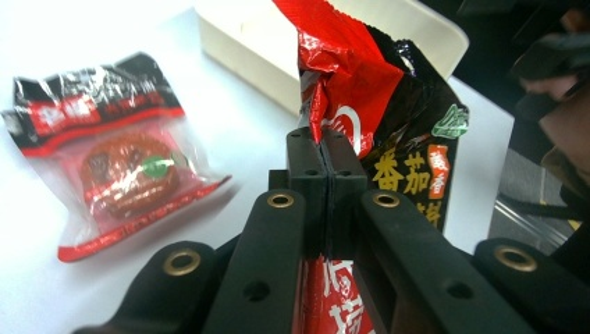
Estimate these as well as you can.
Q1. How far is the red-and-black sauce packet at (x=388, y=117) to the white table at (x=42, y=228)? Measure in m. Reply in plain English.
A1. About 0.222 m apart.

Q2. How far is pixel (x=568, y=17) to pixel (x=34, y=244)? Measure in m. Reply in plain English.
A2. About 0.379 m apart.

Q3. How far is pixel (x=477, y=227) to pixel (x=18, y=78)? Measure in m. Reply in plain English.
A3. About 0.410 m apart.

Q4. How far is pixel (x=124, y=167) to pixel (x=68, y=217)? Measure in m. Reply in plain English.
A4. About 0.049 m apart.

Q5. Compare the depth of the white table at (x=42, y=228) and the red-and-black sauce packet at (x=388, y=117). Which is farther? Reply in plain English.
A5. The white table, by depth.

Q6. depth of pixel (x=70, y=266)
Measure in m. Reply in plain English.
A6. It's roughly 0.188 m from the lens.

